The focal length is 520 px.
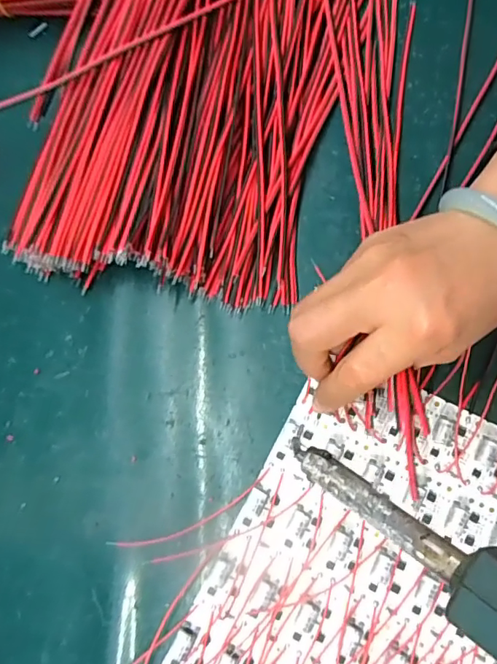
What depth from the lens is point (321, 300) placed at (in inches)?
9.44

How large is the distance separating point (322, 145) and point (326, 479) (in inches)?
8.49

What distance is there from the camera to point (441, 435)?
0.877 feet

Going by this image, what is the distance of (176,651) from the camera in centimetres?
26.0

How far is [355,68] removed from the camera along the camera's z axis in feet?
1.12

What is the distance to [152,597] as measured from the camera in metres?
0.28

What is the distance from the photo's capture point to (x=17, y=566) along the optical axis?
0.30m

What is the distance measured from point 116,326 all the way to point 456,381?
201mm

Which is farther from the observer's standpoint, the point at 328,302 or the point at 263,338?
the point at 263,338

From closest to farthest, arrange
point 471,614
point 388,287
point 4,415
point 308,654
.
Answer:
1. point 471,614
2. point 388,287
3. point 308,654
4. point 4,415

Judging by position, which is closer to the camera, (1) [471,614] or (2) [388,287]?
(1) [471,614]

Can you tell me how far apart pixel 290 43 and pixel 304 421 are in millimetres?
232

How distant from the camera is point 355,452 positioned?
0.927ft

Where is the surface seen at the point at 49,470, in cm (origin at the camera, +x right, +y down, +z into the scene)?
(-10.9, 8.0, 30.7)

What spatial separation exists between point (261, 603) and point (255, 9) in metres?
0.34

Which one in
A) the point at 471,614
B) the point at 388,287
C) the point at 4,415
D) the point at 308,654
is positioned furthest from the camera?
the point at 4,415

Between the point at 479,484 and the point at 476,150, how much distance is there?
0.669 ft

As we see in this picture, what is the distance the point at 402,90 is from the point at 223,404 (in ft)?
0.75

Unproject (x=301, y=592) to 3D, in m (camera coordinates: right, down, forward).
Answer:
(0.029, 0.140, 0.265)

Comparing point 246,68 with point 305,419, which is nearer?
point 305,419

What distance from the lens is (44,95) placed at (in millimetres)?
346

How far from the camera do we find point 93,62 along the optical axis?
1.112 feet

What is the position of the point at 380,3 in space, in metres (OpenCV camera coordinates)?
(0.089, -0.212, 0.353)
